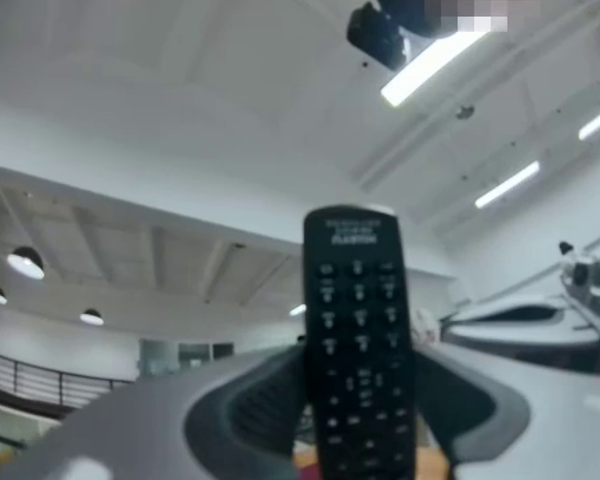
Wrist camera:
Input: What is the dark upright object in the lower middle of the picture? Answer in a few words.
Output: A black remote control.
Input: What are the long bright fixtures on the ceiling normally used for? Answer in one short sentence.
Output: They are used to light up the room.
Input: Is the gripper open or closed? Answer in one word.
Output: Closed
Input: Tell me the distance between the camera and the black remote control located at (358, 372). Measure in m. Round it.
Output: 0.1
